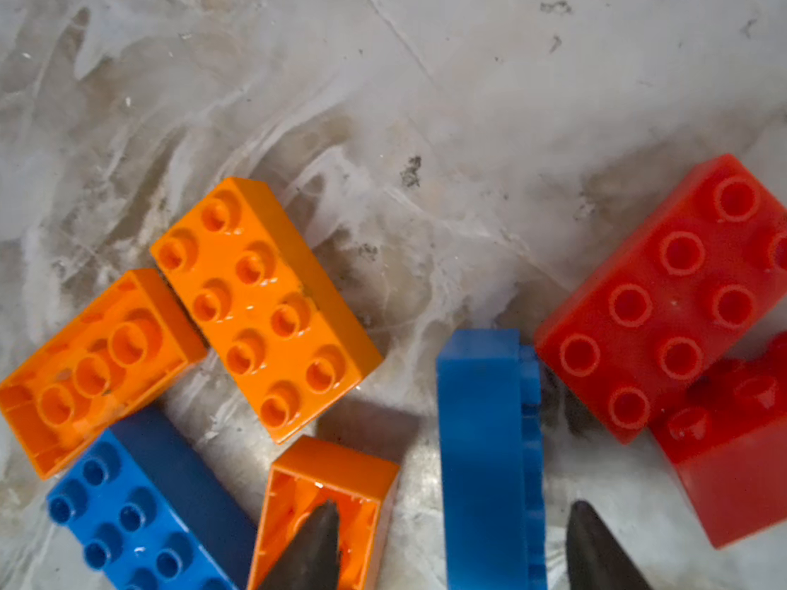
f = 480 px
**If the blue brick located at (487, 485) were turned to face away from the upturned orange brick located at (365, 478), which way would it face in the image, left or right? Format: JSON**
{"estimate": "right"}

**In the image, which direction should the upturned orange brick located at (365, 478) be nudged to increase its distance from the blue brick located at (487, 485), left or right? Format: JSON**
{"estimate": "left"}

